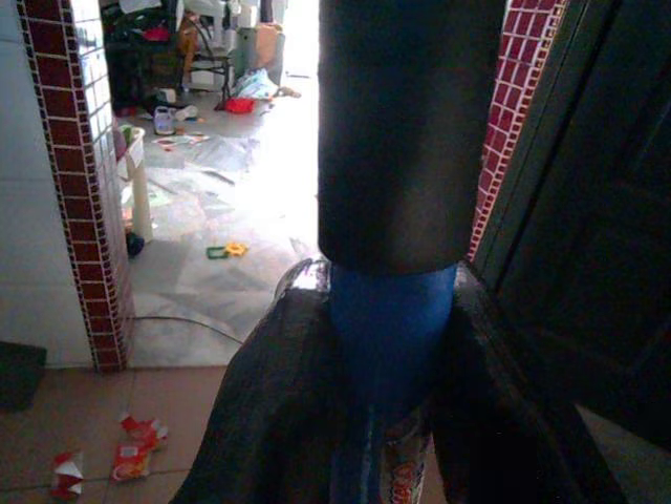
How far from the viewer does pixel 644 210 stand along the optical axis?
0.95 meters

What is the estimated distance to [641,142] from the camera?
36.09 inches

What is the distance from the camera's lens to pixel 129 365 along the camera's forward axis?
107.9 cm

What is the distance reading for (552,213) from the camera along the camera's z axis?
1061 millimetres

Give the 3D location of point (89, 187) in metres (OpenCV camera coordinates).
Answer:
(-0.473, -0.113, 0.815)

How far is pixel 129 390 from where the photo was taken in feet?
3.35

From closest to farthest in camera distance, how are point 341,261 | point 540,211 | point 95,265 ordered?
point 341,261 → point 95,265 → point 540,211

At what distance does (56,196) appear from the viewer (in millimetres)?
820

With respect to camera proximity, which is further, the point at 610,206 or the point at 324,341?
the point at 610,206

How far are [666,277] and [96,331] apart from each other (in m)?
1.32

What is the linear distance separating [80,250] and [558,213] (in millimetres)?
1104

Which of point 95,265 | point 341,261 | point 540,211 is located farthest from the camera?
point 540,211

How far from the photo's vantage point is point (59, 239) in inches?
34.17

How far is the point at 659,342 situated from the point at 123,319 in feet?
4.28

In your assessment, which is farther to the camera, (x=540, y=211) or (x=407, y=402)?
(x=540, y=211)

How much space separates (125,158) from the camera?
1.17 meters

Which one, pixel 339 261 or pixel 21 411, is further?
pixel 21 411

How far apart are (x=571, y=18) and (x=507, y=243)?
537 mm

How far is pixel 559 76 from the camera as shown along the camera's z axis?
36.24 inches

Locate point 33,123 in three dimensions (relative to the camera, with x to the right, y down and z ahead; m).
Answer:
(-0.533, -0.216, 0.746)

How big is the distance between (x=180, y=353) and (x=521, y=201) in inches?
38.67

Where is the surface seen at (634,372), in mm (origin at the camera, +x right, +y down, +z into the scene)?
(758, 319, 1068)
